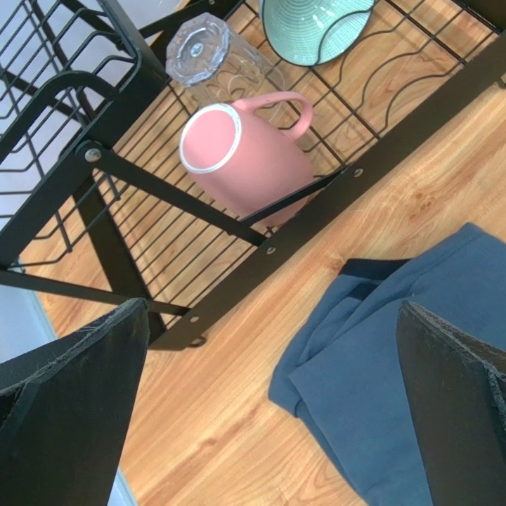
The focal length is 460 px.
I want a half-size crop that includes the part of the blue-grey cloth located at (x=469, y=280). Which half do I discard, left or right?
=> left
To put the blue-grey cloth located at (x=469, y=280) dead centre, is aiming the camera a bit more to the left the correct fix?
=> no
